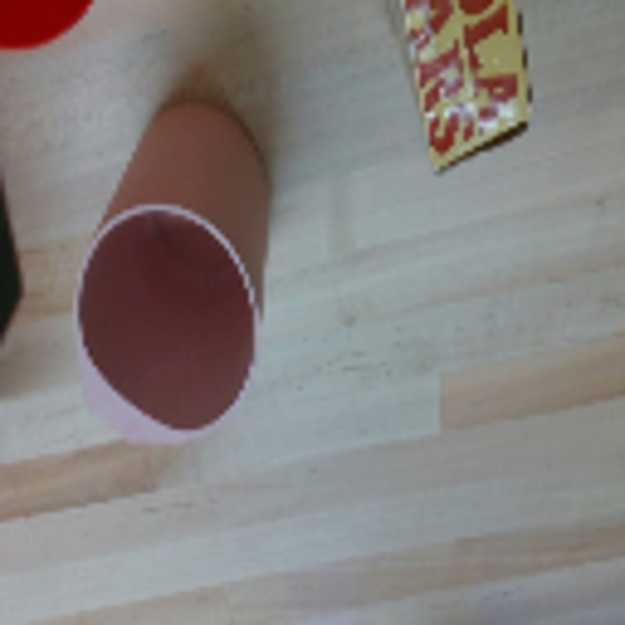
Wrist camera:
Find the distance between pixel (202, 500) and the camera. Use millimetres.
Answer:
397 millimeters
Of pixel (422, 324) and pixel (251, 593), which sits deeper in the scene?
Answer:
pixel (251, 593)
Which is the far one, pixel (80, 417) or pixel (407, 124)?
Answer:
pixel (80, 417)
